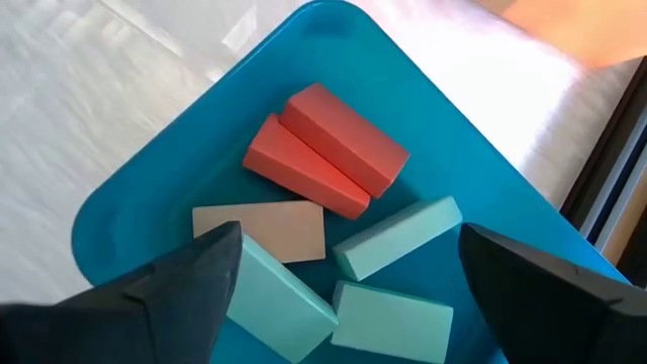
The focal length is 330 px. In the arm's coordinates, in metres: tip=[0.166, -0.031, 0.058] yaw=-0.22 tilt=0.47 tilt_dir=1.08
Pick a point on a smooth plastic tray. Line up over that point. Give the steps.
Smooth plastic tray: pixel (475, 172)
Going straight down, the gripper lands at: (325, 227)
Offset right in the image ≈ 0.060 m
Offset up in the image ≈ 0.026 m
Image right, in the arm's axes = (cos(yaw), sin(yaw)) = (cos(-0.22), sin(-0.22)) = (0.976, -0.218)
Image up, in the arm's axes = (-sin(yaw), cos(yaw)) = (0.218, 0.976)
Move = offset right × image right + offset up × image up = 0.060 × (0.976, -0.218) + 0.026 × (0.218, 0.976) = (0.064, 0.012) m
New position = tip + move = (0.166, -0.031) + (0.064, 0.012) = (0.230, -0.019) m
Length of the move = √(0.064² + 0.012²) = 0.065 m
Lined up before moving (within 0.02 m)? 0.065 ≥ 0.02, so no
